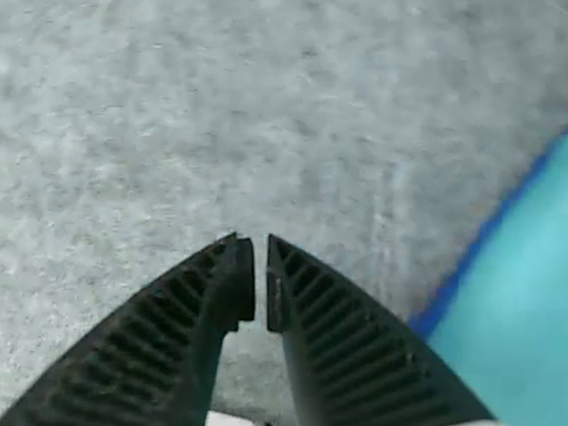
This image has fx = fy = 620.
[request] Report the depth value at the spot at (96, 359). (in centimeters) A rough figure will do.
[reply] 10
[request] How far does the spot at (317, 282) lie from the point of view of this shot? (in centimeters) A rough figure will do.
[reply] 12
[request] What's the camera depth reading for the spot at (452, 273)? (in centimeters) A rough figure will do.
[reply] 25
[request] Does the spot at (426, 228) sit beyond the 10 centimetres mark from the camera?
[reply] yes
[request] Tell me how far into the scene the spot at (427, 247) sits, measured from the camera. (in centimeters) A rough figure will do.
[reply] 24
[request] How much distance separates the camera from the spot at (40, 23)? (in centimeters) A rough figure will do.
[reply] 22
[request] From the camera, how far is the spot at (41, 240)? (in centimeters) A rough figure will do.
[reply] 25
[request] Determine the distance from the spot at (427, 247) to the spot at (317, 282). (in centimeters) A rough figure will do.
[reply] 13
